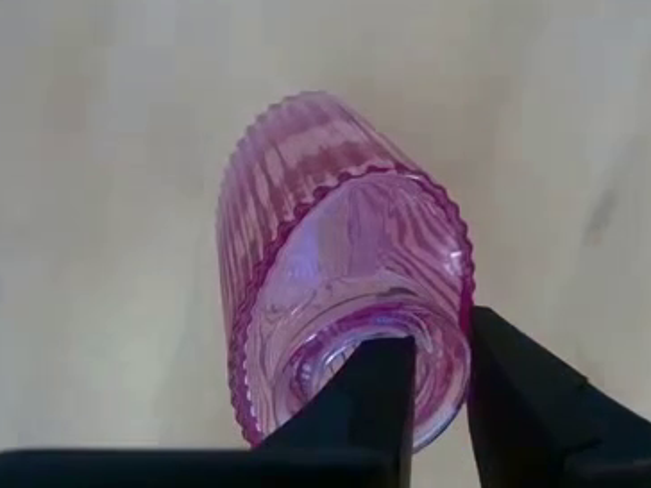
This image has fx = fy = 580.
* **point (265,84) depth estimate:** 208mm
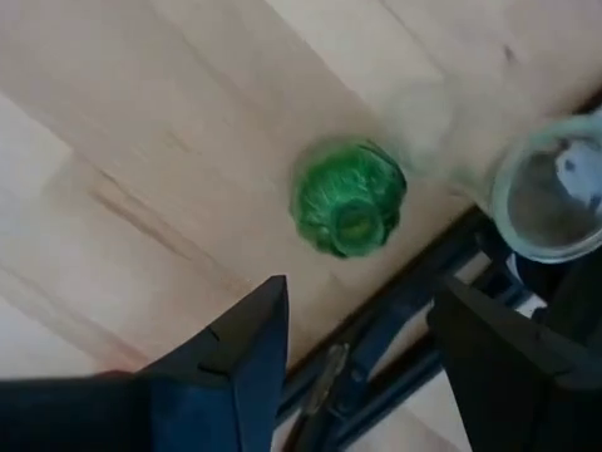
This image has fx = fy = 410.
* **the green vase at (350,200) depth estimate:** 198mm
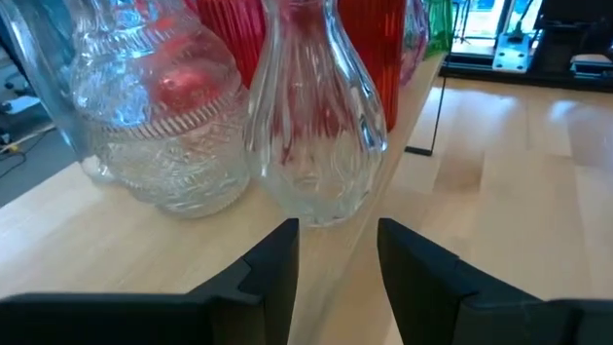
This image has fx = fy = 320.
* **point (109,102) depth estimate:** 120mm
